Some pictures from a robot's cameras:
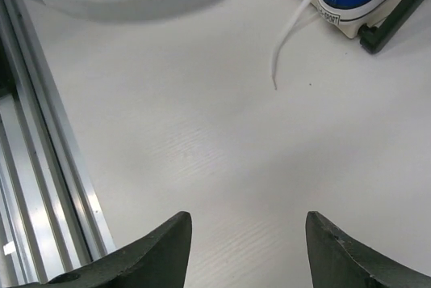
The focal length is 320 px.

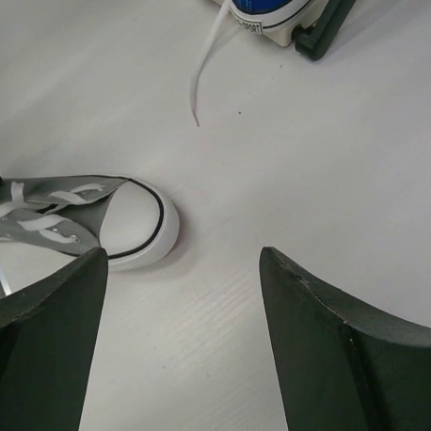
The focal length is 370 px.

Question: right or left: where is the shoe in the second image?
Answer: Left

